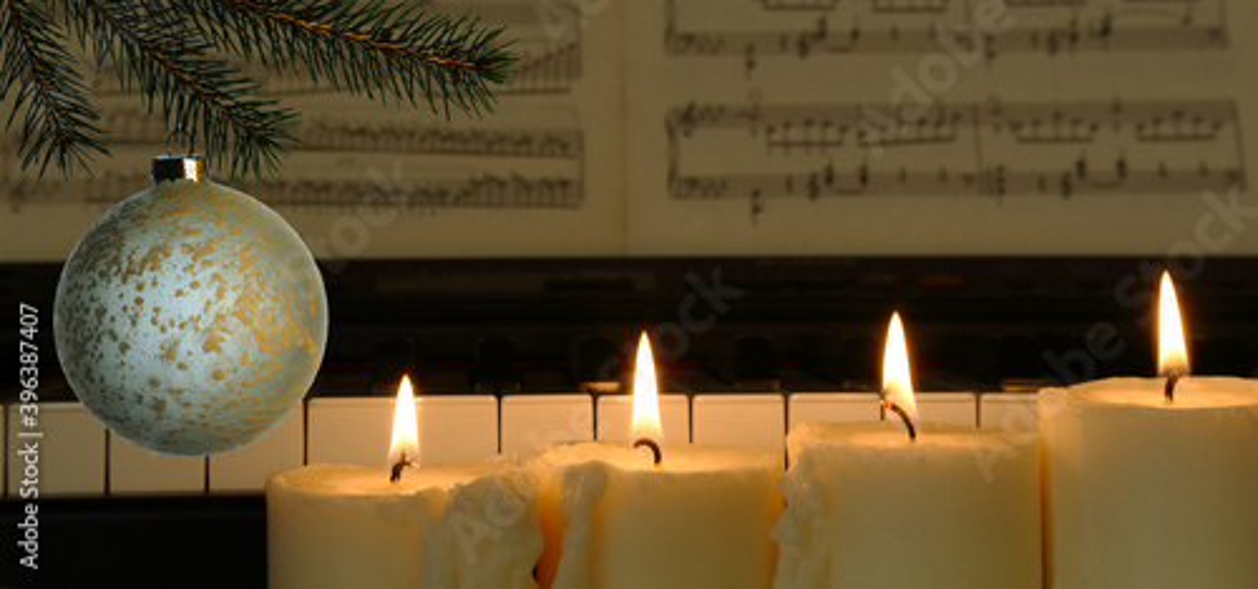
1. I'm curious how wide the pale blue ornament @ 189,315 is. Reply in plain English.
Roughly 5.9 centimeters.
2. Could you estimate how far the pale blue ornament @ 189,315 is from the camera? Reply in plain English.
Around 34.2 centimeters.
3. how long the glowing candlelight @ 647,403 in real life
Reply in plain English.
I'd say 3.1 centimeters.
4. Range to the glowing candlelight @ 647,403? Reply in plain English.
Estimated at 42.4 centimeters.
